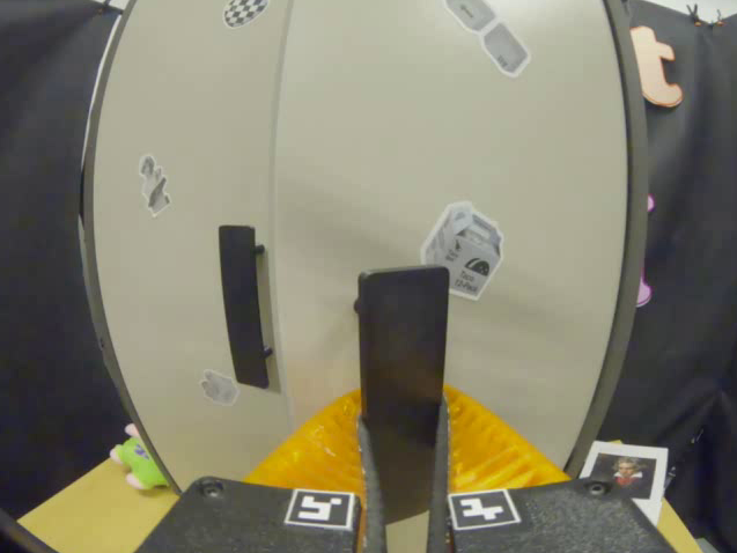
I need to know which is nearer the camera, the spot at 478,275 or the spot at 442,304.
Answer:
The spot at 442,304 is closer to the camera.
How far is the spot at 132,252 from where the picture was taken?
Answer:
About 31.4 centimeters from the camera.
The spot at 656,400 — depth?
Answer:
The spot at 656,400 sits about 78.2 centimeters away.
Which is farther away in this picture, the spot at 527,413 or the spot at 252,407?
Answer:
The spot at 252,407 is the more distant one.
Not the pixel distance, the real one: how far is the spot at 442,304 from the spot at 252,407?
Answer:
It comes to 29.2 centimeters.
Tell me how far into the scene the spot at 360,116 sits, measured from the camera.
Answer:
Around 15.0 centimeters.
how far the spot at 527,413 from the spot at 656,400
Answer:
I'd say 94.2 centimeters.
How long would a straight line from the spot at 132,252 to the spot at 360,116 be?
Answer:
They're about 29.0 centimeters apart.
